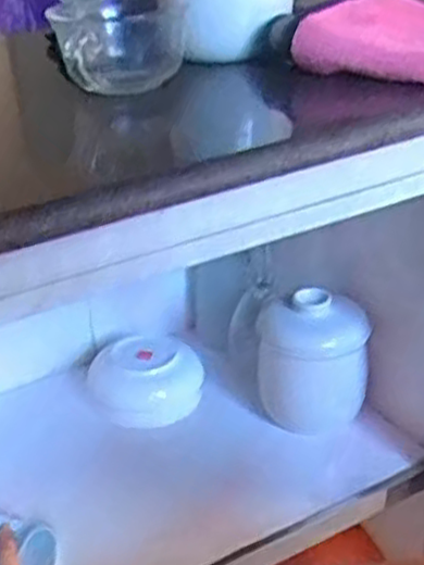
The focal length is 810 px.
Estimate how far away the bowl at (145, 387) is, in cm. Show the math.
Opposite edges: (86, 381), (204, 381)
Actual span ~ 11.3 cm
Apparent span = 204 - 86 = 118 px
Depth = focal length * actual span / apparent span = 810 * 11.3 / 118 = 77.6 cm
